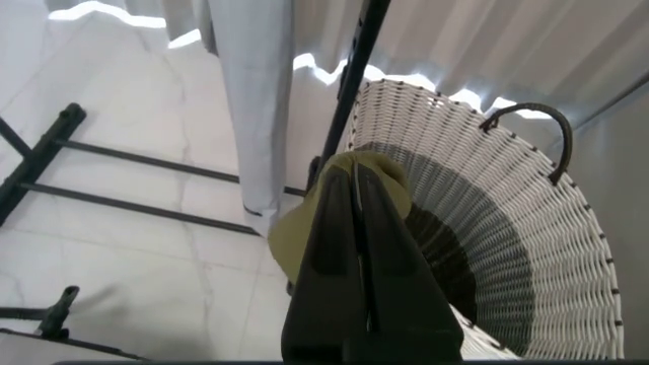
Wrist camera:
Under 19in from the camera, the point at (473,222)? no
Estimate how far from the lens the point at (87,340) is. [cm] Around 67.0cm.
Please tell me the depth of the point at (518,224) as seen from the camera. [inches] The camera is 23.9in from the point at (518,224).
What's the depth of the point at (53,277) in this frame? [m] That's 0.719m.
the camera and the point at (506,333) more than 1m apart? no
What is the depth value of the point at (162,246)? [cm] It's about 79.1cm away.
